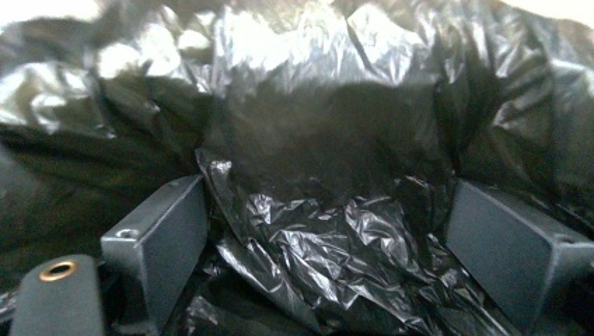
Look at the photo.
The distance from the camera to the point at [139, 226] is 2.7 inches.
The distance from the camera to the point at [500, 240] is 3.0 inches.
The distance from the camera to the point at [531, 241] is 2.7 inches.
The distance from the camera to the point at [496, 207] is 3.1 inches.
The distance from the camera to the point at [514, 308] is 2.9 inches.
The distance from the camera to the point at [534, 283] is 2.6 inches.
